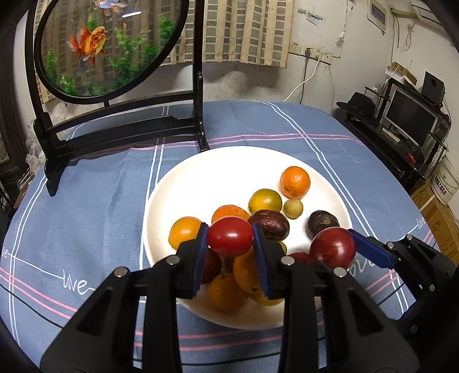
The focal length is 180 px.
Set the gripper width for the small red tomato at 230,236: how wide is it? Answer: For the small red tomato at 230,236, the width is 0.029 meters.
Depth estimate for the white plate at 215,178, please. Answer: In camera coordinates, the white plate at 215,178 has a depth of 0.261 meters.
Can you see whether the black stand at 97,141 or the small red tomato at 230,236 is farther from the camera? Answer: Out of the black stand at 97,141 and the small red tomato at 230,236, the one further from the camera is the black stand.
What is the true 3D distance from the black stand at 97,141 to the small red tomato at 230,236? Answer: The Euclidean distance from the black stand at 97,141 to the small red tomato at 230,236 measures 0.335 meters.
